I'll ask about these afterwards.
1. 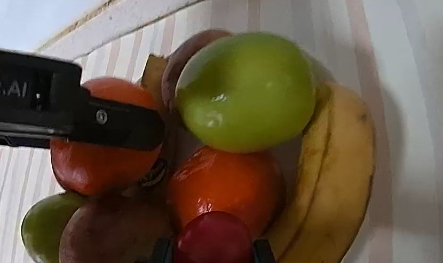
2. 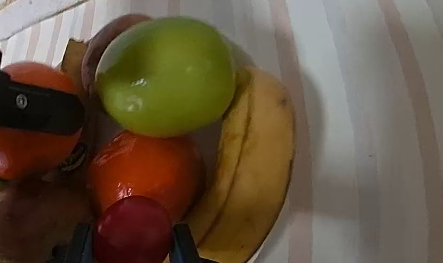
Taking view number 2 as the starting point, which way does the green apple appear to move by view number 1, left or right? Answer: right
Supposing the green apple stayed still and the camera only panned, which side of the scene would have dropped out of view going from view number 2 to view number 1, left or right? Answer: right
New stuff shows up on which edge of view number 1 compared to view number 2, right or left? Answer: left
